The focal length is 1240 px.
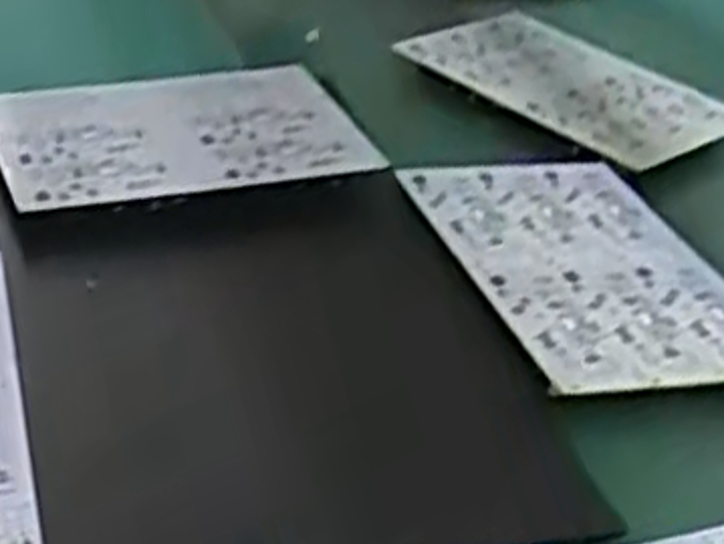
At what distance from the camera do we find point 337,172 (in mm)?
691

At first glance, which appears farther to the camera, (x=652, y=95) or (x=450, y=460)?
(x=652, y=95)

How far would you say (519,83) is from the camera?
2.734 feet

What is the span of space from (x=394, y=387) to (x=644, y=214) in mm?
174

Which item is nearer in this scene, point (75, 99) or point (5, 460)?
point (5, 460)

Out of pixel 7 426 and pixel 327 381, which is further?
pixel 327 381

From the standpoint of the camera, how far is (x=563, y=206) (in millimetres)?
710

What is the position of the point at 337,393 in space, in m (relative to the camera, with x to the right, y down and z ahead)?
(-0.013, 0.063, 0.646)

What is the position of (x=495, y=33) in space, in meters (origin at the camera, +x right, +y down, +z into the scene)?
(0.090, -0.165, 0.892)

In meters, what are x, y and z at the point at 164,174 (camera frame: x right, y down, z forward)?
(-0.103, -0.051, 0.645)

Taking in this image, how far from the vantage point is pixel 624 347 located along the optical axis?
601mm

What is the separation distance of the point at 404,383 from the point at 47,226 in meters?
0.202

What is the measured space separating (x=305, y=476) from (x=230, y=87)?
0.237m

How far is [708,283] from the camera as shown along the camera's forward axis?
658 mm

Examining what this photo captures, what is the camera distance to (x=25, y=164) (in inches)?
25.79

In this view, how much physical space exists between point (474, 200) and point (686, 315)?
0.129 m

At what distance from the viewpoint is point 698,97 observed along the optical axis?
0.846m

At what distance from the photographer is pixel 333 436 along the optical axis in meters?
0.658

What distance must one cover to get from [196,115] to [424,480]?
241 mm

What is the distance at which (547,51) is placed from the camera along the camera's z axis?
2.942 feet

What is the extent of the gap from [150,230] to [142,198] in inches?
0.69

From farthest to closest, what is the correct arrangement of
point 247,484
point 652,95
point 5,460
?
1. point 652,95
2. point 247,484
3. point 5,460

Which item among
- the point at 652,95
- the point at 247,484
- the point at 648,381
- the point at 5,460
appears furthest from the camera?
the point at 652,95
